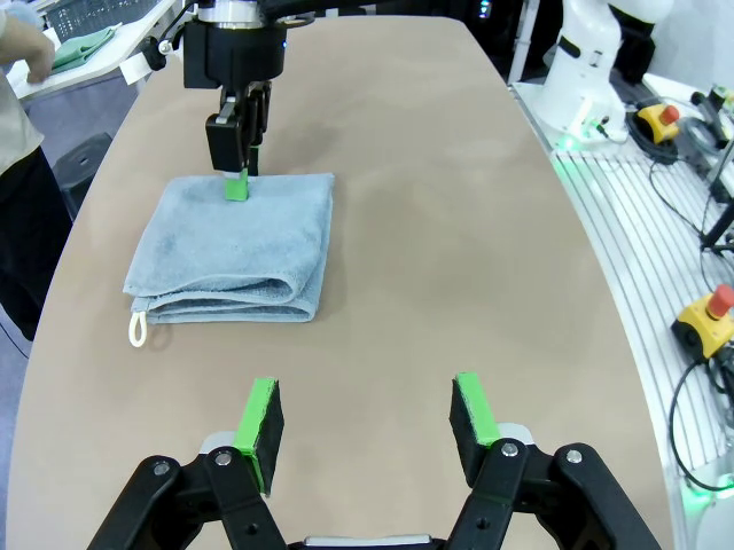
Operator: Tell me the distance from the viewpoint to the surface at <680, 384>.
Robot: 0.451 metres
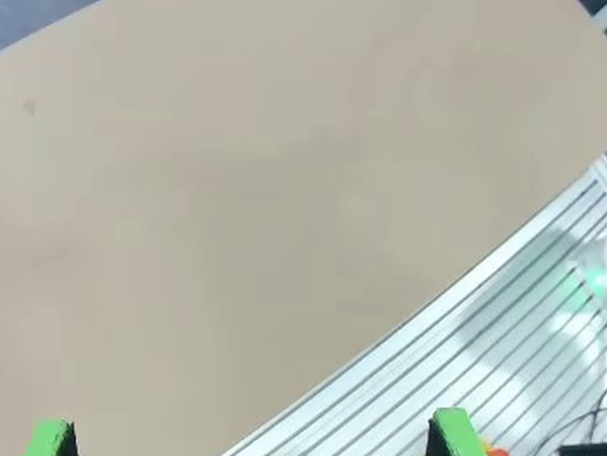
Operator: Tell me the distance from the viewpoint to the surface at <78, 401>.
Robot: 0.664 metres
